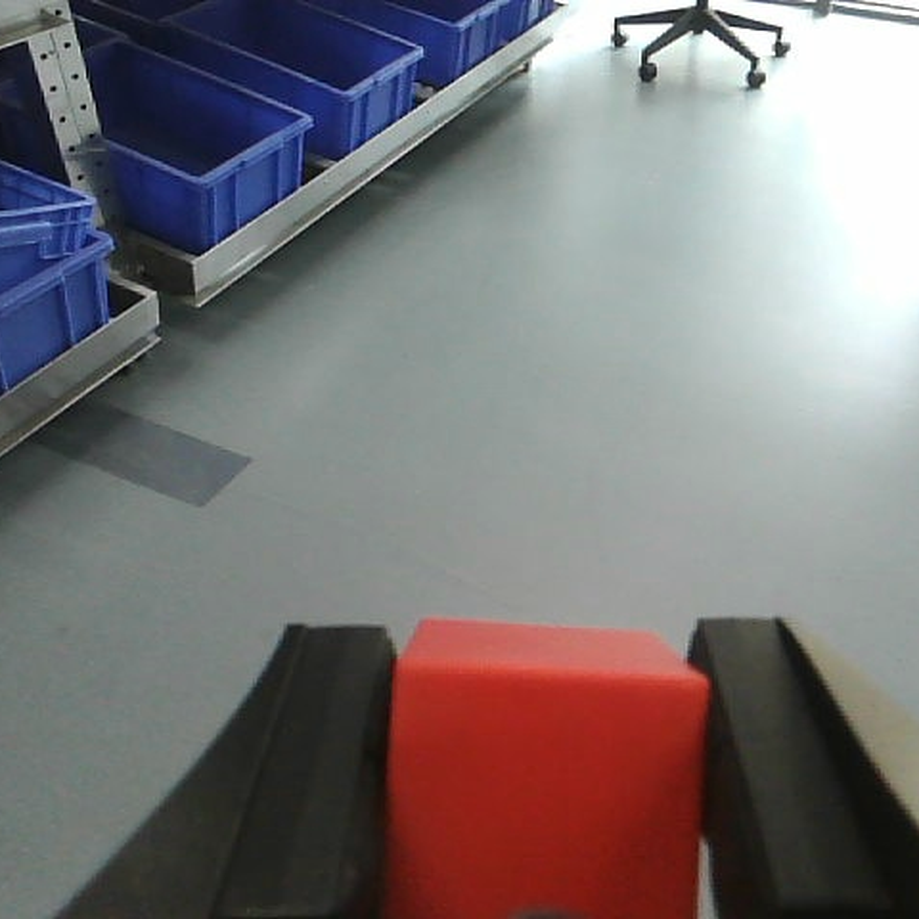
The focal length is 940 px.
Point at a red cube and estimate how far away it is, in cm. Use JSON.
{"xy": [548, 745], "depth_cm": 10.1}
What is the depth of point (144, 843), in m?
0.084
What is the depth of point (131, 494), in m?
1.580
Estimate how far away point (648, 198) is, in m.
2.500
